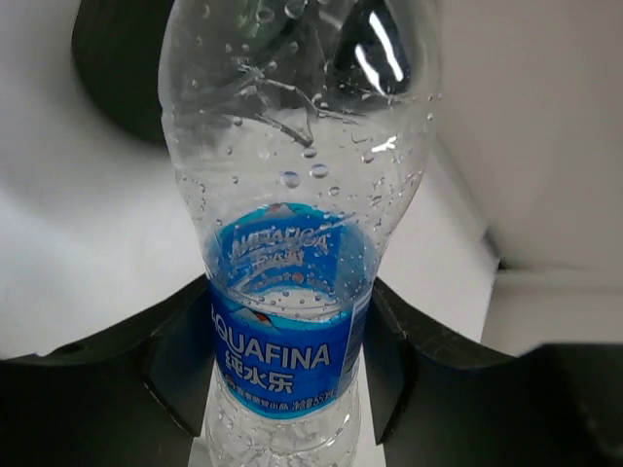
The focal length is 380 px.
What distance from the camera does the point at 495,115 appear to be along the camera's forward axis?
2.335 feet

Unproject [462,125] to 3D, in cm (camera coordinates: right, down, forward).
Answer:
(32.2, -22.6, 77.2)

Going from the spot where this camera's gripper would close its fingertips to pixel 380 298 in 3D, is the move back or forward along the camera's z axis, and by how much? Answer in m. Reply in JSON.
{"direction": "back", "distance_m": 0.036}

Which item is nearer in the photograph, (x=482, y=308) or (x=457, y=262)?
(x=457, y=262)

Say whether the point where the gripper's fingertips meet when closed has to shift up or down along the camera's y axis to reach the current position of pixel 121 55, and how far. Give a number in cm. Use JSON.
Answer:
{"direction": "up", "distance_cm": 15.2}

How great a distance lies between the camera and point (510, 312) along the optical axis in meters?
1.02

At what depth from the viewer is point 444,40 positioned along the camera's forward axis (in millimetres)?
641

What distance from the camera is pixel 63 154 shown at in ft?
1.17

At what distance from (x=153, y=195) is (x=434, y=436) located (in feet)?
1.31

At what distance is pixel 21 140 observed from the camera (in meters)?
0.33

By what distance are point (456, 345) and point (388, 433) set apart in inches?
1.32

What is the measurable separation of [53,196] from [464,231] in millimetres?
826

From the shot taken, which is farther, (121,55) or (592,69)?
(592,69)

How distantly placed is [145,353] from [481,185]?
936 mm

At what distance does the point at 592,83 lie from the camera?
584 mm

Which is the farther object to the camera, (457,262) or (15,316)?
(457,262)

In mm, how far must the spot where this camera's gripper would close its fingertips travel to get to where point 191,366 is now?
54

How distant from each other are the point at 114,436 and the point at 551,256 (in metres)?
1.12

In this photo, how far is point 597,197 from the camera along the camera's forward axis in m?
0.76

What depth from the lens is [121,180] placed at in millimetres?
390

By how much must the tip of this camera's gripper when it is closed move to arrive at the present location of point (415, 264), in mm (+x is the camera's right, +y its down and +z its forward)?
(224, 36, 604)

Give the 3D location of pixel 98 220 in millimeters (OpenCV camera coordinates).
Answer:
(-203, -17, 375)

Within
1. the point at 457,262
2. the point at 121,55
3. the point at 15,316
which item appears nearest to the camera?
the point at 121,55

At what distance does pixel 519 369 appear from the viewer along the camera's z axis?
1.64 inches

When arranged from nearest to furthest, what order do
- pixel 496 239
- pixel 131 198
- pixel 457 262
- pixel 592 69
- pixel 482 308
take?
1. pixel 131 198
2. pixel 592 69
3. pixel 457 262
4. pixel 482 308
5. pixel 496 239

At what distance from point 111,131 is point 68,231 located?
0.11 m

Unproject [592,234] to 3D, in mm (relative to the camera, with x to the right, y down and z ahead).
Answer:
(643, -5, 843)
